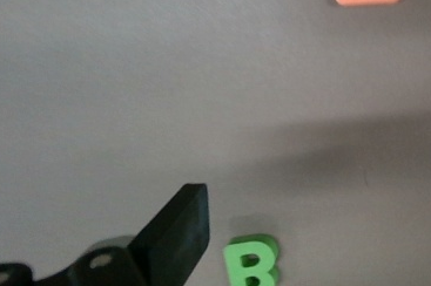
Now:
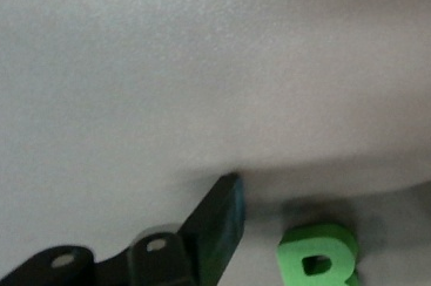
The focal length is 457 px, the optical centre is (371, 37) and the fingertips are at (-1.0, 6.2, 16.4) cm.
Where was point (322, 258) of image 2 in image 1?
[253, 255]
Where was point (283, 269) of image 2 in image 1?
[228, 262]
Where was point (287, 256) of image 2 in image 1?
[231, 253]
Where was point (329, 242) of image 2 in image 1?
[259, 245]
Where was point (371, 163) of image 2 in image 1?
[289, 194]
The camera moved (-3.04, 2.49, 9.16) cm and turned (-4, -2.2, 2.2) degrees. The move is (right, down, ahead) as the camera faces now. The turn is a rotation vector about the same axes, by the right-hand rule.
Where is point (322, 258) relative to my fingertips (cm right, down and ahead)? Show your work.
Match in image 1: (253, 255)
Lens distortion: small
Corrected for the turn = (253, 255) rotated by (4, 2.2, -2.2) degrees = (282, 219)
Parallax in x = 282 - 322 = -40 px
Pixels from centre = 282 - 371 = -89 px
Depth = (focal length × move right - pixels from centre × move ahead) / parallax = (457 × (-3.04) - (-89) × 9.16) / (-40) = (-1389.28 - (-815.24)) / (-40) = -574.04 / (-40) = 14.4 cm
Right of the camera = (x - centre x) × depth / focal length = (322 - 371) × 14.4 / 457 = -1.5 cm
Down from the camera = (y - centre y) × depth / focal length = (258 - 37) × 14.4 / 457 = 7.0 cm
From the fingertips = (right, down, depth) - fingertips = (-1.5, 7.0, 14.4) - (-1.0, 6.2, 16.4) = (-0.5, 0.8, -2.0) cm
Between the fingers? yes
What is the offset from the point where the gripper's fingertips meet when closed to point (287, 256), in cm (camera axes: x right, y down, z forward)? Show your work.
Match in image 1: (231, 253)
Lens distortion: small
Corrected for the turn = (231, 253) rotated by (4, 2.2, -2.2) degrees = (261, 218)
Parallax in y = 218 - 256 = -38 px
Pixels from centre = 218 - 37 = 181 px
Depth = (focal length × move down - pixels from centre × move ahead) / parallax = (457 × 2.49 - 181 × 9.16) / (-38) = (1137.93 - 1657.96) / (-38) = -520.03 / (-38) = 13.7 cm
Right of the camera = (x - centre x) × depth / focal length = (287 - 371) × 13.7 / 457 = -2.5 cm
Down from the camera = (y - centre y) × depth / focal length = (256 - 37) × 13.7 / 457 = 6.6 cm
From the fingertips = (right, down, depth) - fingertips = (-2.5, 6.6, 13.7) - (-1.0, 6.2, 16.4) = (-1.5, 0.4, -2.7) cm
Between the fingers? maybe
